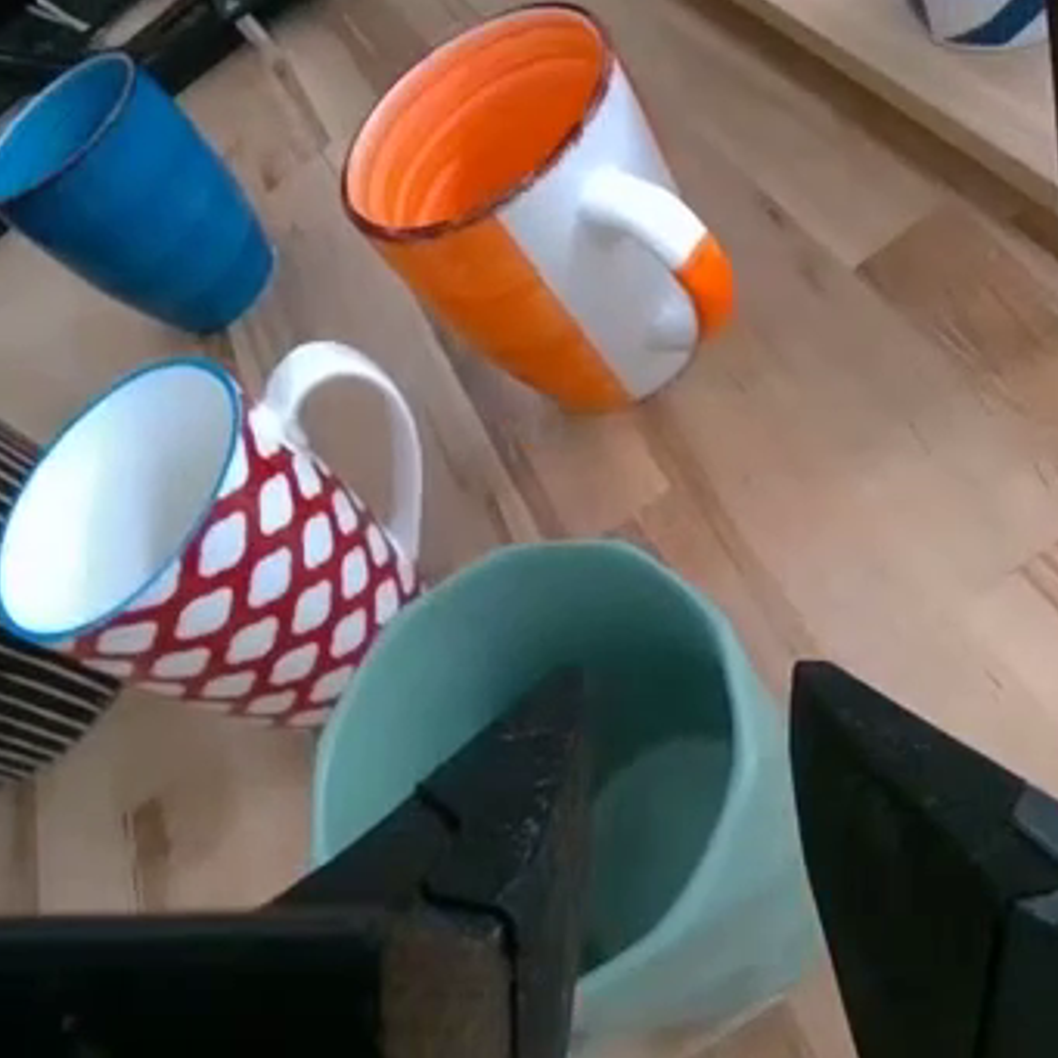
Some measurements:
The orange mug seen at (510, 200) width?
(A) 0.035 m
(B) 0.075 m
B

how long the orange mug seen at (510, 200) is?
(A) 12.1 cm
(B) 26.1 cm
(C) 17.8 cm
A

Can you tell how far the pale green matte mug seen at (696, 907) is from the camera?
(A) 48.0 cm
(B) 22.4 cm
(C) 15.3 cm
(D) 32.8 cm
C

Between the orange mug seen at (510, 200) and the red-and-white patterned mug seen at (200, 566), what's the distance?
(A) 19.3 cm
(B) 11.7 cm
B

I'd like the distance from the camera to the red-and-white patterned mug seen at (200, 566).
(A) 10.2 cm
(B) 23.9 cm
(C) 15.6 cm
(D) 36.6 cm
B

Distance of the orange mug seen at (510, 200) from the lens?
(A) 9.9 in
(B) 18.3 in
A

